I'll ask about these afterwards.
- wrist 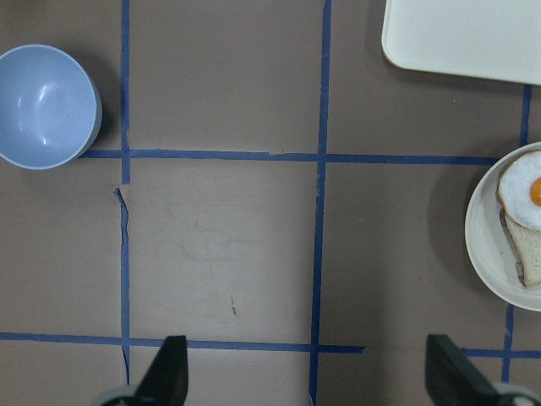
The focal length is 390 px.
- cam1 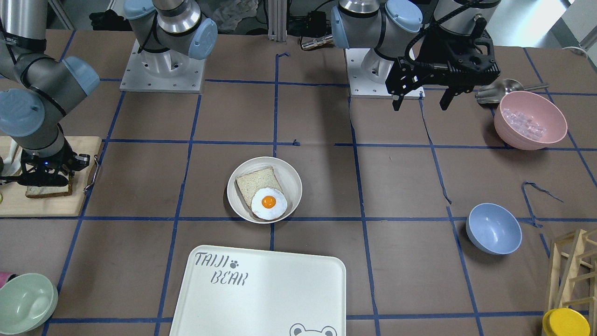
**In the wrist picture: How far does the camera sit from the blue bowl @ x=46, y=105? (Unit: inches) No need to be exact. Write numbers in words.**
Eighteen inches

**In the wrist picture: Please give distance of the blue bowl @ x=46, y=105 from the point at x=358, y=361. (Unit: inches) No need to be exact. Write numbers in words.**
Nineteen inches

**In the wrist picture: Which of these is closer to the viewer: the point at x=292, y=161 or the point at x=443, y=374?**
The point at x=443, y=374

